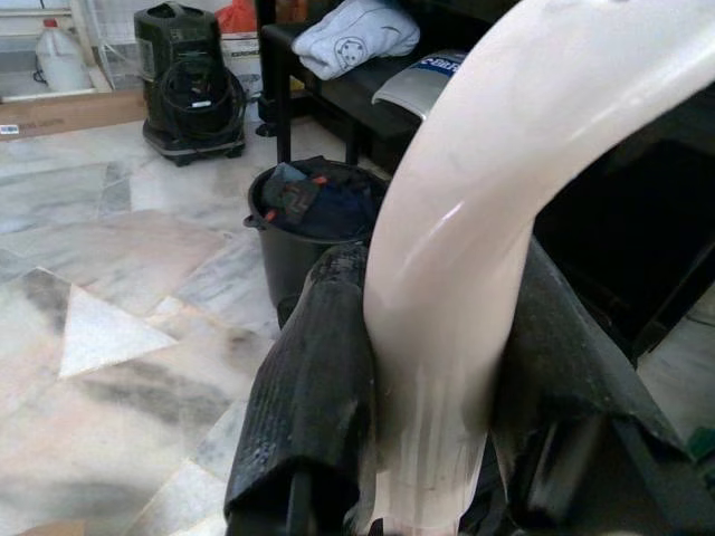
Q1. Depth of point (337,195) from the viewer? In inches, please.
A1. 35 inches

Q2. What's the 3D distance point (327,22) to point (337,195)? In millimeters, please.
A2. 365 millimeters

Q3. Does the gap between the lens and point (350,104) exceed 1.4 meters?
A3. no

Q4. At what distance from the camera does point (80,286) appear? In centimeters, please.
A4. 101 centimeters

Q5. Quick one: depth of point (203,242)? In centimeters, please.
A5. 116 centimeters

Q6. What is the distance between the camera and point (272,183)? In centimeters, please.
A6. 90 centimeters

